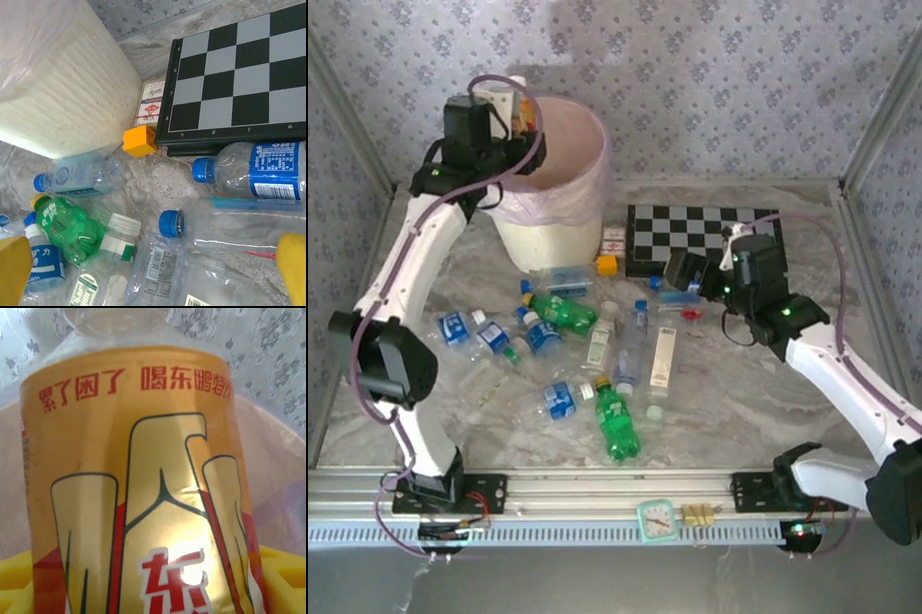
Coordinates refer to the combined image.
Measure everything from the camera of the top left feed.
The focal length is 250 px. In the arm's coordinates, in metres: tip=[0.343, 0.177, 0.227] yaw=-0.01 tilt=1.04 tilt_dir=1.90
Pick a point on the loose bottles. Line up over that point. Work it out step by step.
Loose bottles: at (278, 168)
Where the gripper would land: (257, 273)
Error right in the image ≈ 0.047 m
Error up in the image ≈ 0.080 m
Image right, in the arm's axes = (cos(yaw), sin(yaw)) = (cos(-0.01), sin(-0.01)) = (1.000, -0.010)
Image up, in the arm's axes = (-sin(yaw), cos(yaw)) = (0.010, 1.000)
Move = error right × image right + error up × image up = 0.047 × (1.000, -0.010) + 0.080 × (0.010, 1.000) = (0.048, 0.080) m
Target = tip + move = (0.343, 0.177) + (0.048, 0.080) = (0.391, 0.257) m
Distance to move = √(0.048² + 0.080²) = 0.093 m
Lined up before the move (within 0.02 m)? 0.093 ≥ 0.02, so no
